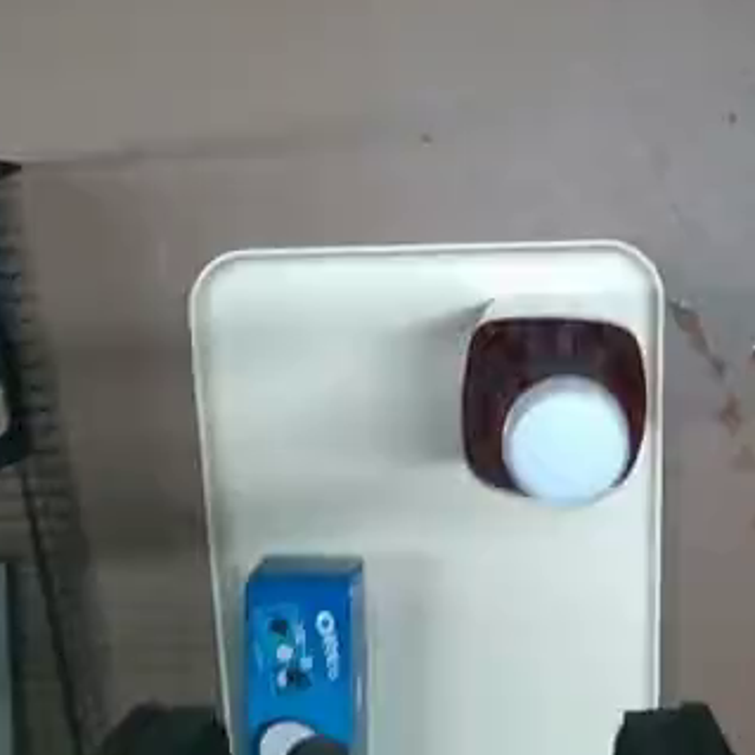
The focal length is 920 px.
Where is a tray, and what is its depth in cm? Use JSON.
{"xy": [429, 382], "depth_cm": 53.6}
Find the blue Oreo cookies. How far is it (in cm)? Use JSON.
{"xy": [299, 708], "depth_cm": 51.2}
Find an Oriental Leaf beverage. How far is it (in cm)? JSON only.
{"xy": [550, 408], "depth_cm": 28.7}
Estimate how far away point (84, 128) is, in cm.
50.9
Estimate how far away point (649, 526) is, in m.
0.55
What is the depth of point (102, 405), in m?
0.54
